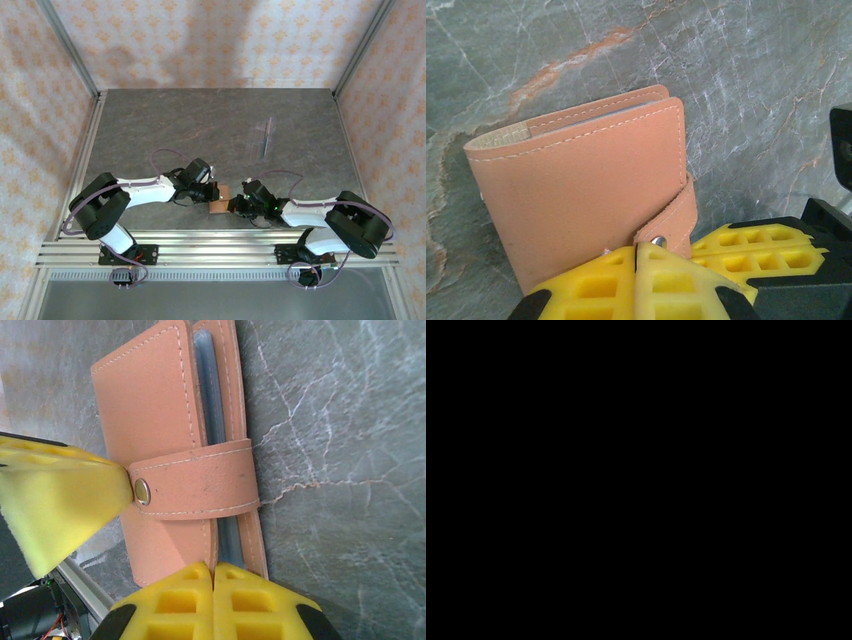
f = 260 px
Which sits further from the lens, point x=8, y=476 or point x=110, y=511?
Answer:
Given point x=110, y=511 and point x=8, y=476, the farther one from the lens is point x=110, y=511.
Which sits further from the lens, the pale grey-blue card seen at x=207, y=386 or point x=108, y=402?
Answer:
Given point x=108, y=402 and the pale grey-blue card seen at x=207, y=386, the farther one from the lens is point x=108, y=402.
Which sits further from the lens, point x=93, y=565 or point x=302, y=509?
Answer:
Given point x=302, y=509 and point x=93, y=565, the farther one from the lens is point x=93, y=565.
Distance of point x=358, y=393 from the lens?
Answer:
Relative to the camera, point x=358, y=393 sits at a depth of 0.061 m.
